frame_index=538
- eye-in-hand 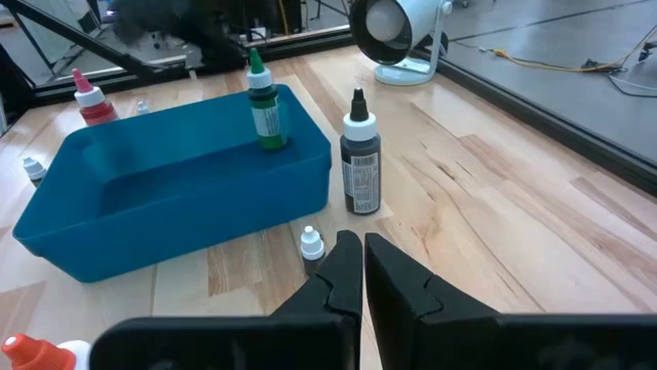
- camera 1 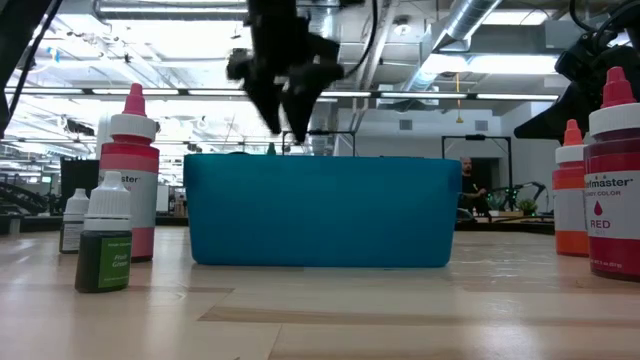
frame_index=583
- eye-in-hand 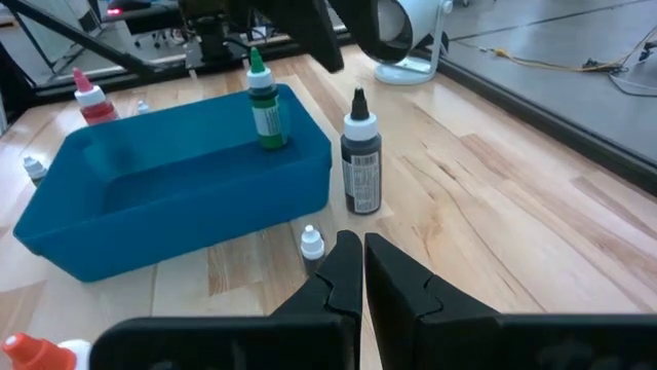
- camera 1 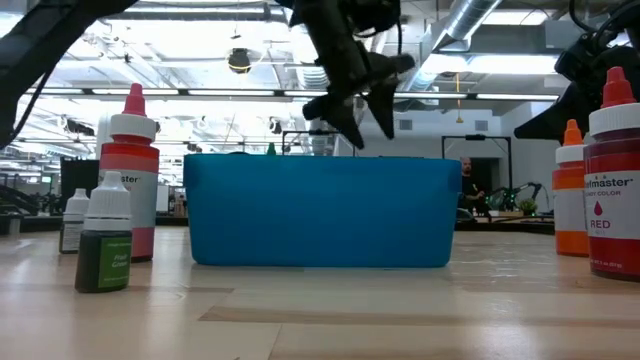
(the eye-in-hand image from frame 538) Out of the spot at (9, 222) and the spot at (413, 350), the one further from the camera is the spot at (9, 222).
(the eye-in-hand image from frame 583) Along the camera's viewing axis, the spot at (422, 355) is six centimetres out.
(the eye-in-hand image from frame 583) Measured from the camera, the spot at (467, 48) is three hundred fourteen centimetres away.
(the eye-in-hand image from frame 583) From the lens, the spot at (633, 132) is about one hundred eighty-seven centimetres away.
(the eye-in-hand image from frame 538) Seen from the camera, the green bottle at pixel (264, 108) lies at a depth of thirty-nine centimetres.
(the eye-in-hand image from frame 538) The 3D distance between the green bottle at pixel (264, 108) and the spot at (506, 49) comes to three hundred thirty-two centimetres.
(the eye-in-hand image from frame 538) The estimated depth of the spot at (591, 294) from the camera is twenty-four centimetres.
